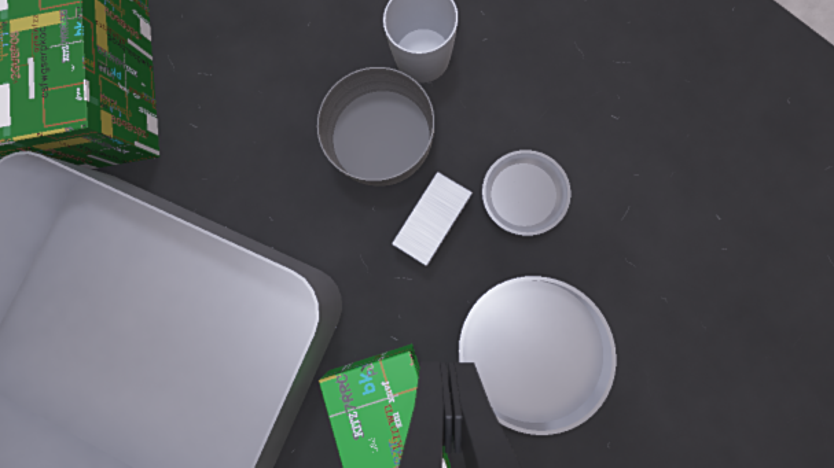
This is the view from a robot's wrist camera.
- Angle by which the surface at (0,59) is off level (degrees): 0 degrees
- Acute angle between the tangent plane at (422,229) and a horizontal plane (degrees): 0 degrees
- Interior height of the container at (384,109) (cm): 4 centimetres
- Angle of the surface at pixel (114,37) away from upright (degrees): 0 degrees
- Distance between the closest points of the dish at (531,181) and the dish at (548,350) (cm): 3 centimetres
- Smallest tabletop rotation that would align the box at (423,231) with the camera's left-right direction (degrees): 58 degrees
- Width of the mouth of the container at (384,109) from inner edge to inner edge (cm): 9 centimetres
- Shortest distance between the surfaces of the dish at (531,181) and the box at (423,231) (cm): 1 centimetre
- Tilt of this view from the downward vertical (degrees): 6 degrees
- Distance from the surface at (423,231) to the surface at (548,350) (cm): 14 centimetres
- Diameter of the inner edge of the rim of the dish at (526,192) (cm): 7 centimetres
